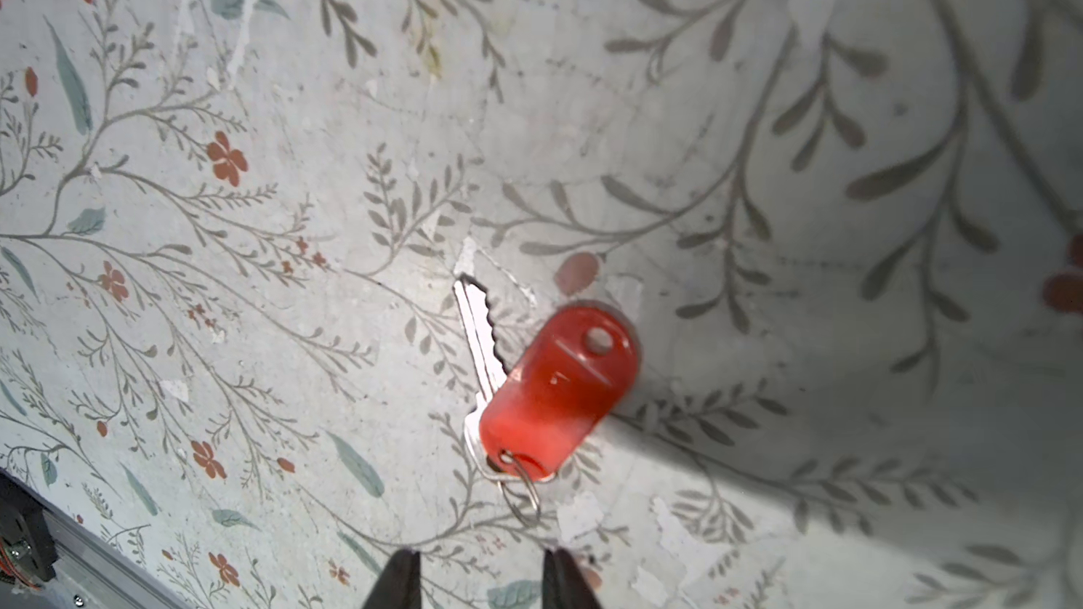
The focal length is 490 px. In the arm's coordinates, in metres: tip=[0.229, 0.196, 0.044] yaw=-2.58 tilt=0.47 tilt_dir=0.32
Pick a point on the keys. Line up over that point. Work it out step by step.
Keys: at (553, 385)
Going straight down, the gripper lands at: (535, 467)
Offset right in the image ~ 0.004 m
Offset up in the image ~ 0.023 m
Image right, in the arm's axes = (cos(yaw), sin(yaw)) = (cos(-2.58), sin(-2.58)) = (-0.846, -0.533)
Image up, in the arm's axes = (-sin(yaw), cos(yaw)) = (0.533, -0.846)
Move = offset right * image right + offset up * image up = 0.004 * (-0.846, -0.533) + 0.023 * (0.533, -0.846) = (0.009, -0.022) m
New position = tip + move = (0.229, 0.196) + (0.009, -0.022) = (0.238, 0.174) m
Length of the move = sqrt(0.009**2 + (-0.022)**2) = 0.024 m
Lined up to begin with (within 0.02 m)? 0.024 >= 0.02, so no
